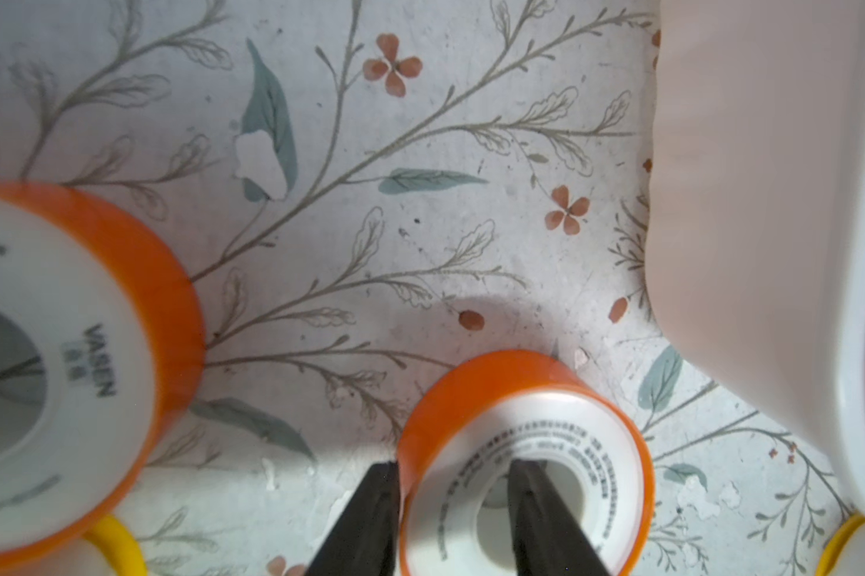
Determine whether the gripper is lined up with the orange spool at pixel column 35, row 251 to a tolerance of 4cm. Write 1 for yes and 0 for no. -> 0
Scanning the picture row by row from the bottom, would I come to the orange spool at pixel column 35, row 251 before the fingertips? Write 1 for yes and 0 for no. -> 0
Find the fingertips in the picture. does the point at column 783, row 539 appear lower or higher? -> lower
